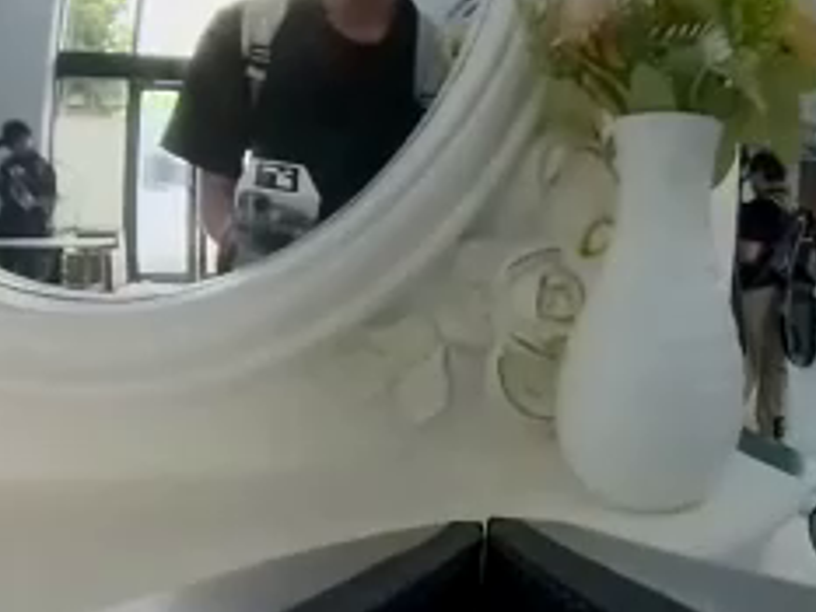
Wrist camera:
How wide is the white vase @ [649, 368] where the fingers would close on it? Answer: 7.3 cm
